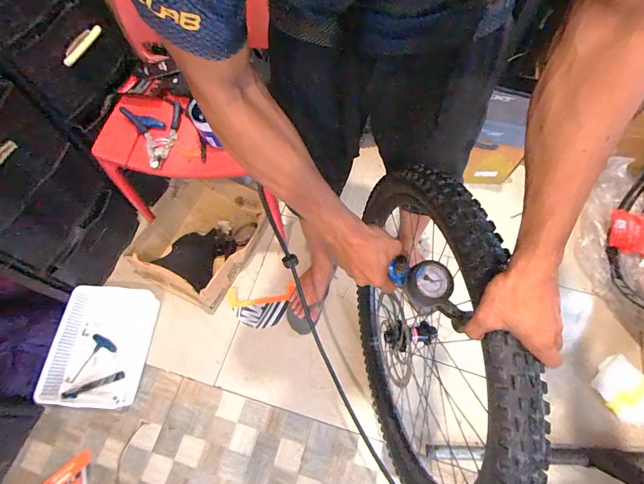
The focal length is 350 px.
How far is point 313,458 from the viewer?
3.069ft

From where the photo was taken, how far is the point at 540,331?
0.378m

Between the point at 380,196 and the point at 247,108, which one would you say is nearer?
the point at 247,108

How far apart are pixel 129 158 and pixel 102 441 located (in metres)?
0.766

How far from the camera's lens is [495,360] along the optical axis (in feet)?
1.355

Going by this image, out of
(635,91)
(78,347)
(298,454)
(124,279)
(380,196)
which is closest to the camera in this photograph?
(635,91)

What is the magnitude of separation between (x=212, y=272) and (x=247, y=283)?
0.119 m

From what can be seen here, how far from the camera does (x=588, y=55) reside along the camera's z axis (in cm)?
29.5

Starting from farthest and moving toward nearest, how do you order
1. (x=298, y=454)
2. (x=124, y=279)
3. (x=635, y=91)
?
(x=124, y=279) > (x=298, y=454) > (x=635, y=91)

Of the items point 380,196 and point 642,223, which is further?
point 642,223

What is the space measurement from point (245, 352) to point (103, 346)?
44.3 centimetres

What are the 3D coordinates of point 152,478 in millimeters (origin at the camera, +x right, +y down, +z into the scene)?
(-444, 616, 913)

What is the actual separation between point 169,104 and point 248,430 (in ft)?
2.931

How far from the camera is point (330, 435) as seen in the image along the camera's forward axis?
0.966 meters

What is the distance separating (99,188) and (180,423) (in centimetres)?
72.0

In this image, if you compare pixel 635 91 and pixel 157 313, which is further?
pixel 157 313

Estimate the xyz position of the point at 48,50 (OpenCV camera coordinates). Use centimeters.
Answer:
(-61.9, -43.4, 79.1)

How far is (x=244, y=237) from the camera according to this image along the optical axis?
1193mm

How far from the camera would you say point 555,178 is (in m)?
0.337

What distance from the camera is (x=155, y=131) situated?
846 millimetres

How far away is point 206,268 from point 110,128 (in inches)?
19.10

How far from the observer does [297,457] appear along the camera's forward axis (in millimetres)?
940

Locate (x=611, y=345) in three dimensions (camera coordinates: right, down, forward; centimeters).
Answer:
(86.7, 30.9, 104.6)
